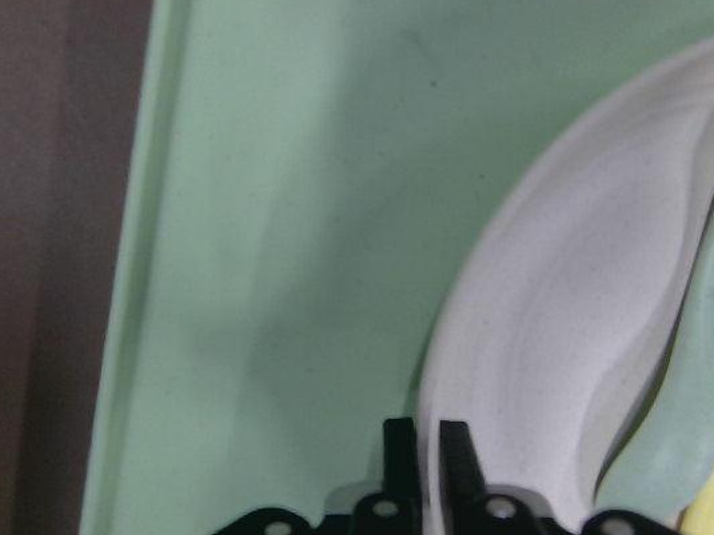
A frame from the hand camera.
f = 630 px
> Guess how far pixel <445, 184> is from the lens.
~18.1 cm
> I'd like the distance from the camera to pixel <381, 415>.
~19.7 cm
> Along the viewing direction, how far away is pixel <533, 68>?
~17.8 cm
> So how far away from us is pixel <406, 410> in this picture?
~19.9 cm
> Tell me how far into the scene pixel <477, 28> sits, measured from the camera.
~17.1 cm
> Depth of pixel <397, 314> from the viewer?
~18.9 cm
